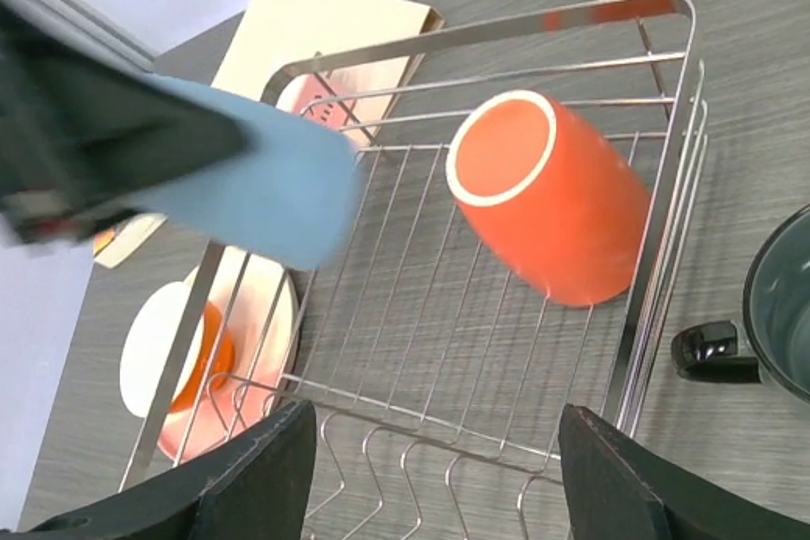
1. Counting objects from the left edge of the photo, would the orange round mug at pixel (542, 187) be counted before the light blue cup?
No
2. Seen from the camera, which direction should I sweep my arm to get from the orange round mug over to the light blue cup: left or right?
Left
